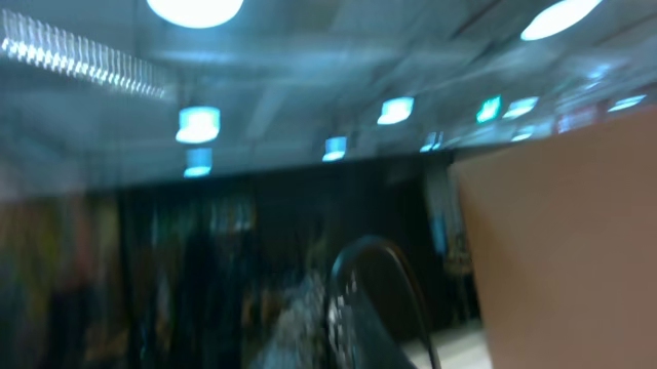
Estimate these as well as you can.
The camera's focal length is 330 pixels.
The surface at x=585, y=248 appears at a camera distance of 47 cm.
Depth-wise, of the surface at x=625, y=249 and the surface at x=525, y=189, the nearer is the surface at x=625, y=249.
Seen from the camera, the surface at x=509, y=280 lies at a depth of 58 cm.
The straight-line distance between the surface at x=551, y=204 and the surface at x=509, y=280 is 16 cm.
The surface at x=533, y=158 sits 53 cm from the camera.
From where the picture was taken, the surface at x=568, y=252 is about 49 cm away.
The surface at x=551, y=204 has a depth from the camera of 51 cm.
